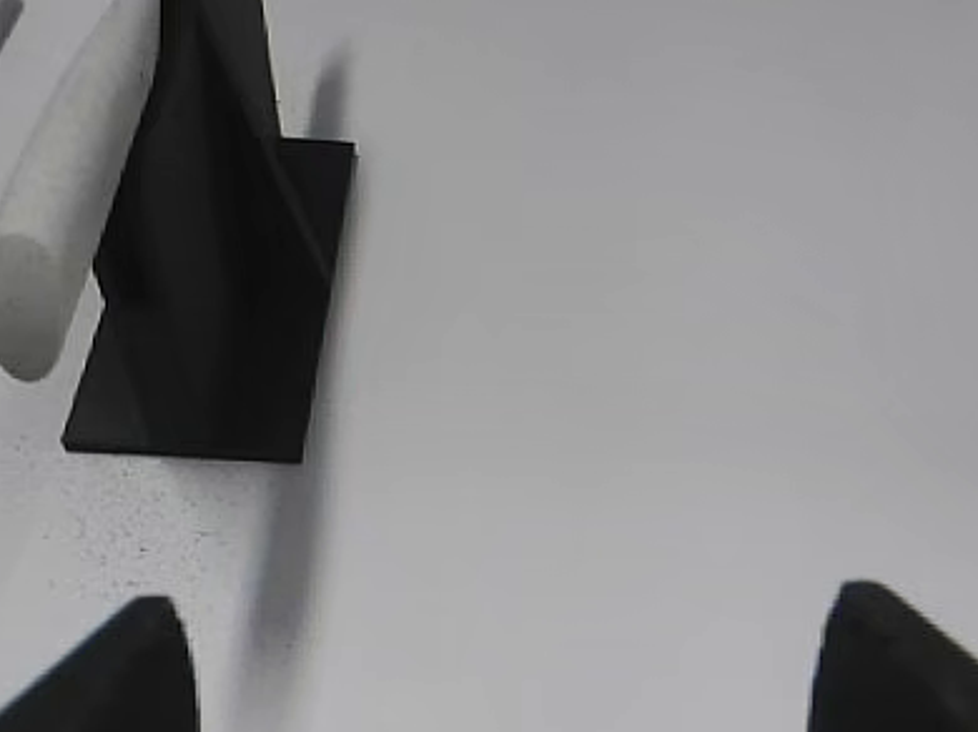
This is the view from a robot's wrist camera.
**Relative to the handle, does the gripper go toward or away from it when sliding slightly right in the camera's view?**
away from

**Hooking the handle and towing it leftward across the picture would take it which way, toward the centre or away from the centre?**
away from the centre

